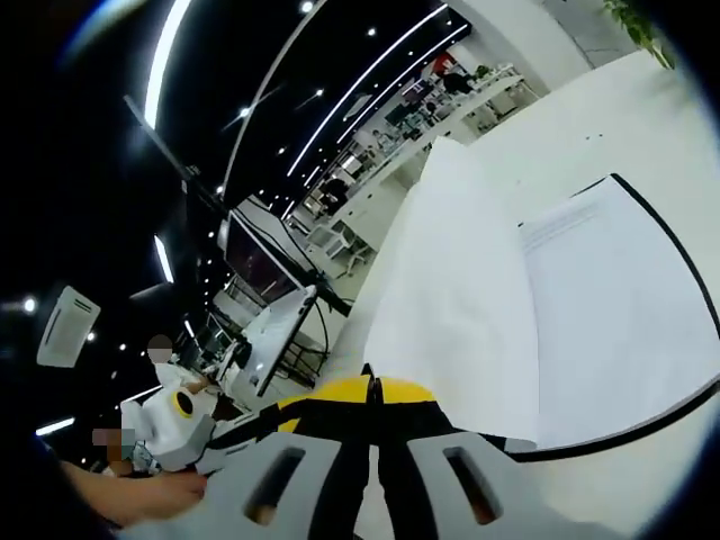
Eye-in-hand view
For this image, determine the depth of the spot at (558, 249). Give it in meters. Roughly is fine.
0.21
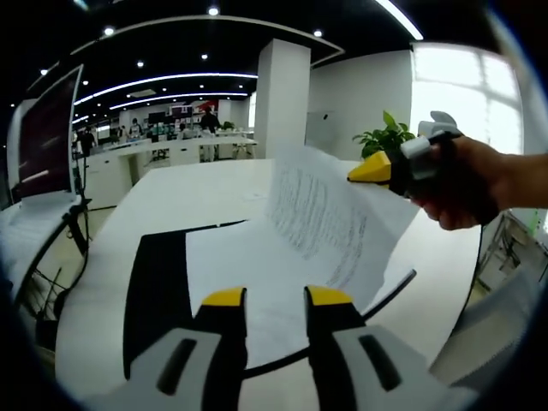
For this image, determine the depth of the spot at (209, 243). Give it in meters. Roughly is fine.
0.33
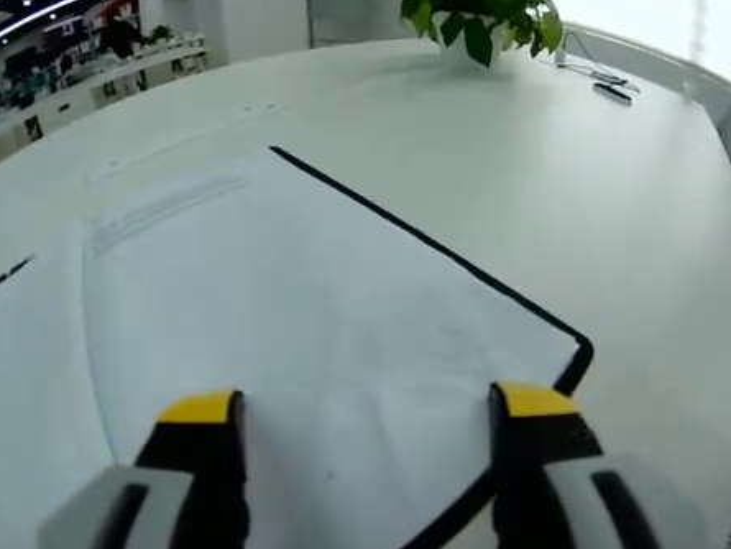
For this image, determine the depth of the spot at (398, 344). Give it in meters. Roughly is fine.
0.14
